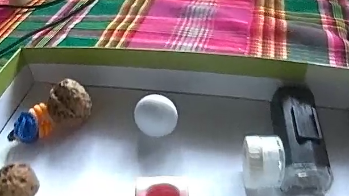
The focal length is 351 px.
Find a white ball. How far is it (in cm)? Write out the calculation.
Position in the image: (155, 114)
Endpoints: (134, 110), (177, 121)
Apparent size = sqrt((177 - 134)^2 + (121 - 110)^2) = 44 px
Actual size ≈ 2.6 cm
Depth = focal length * actual size / apparent size = 351 * 2.6 / 44 = 20.7 cm
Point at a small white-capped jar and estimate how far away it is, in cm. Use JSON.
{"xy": [263, 161], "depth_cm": 16.5}
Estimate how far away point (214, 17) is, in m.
0.303
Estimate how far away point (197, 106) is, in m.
0.229
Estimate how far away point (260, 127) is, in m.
0.211
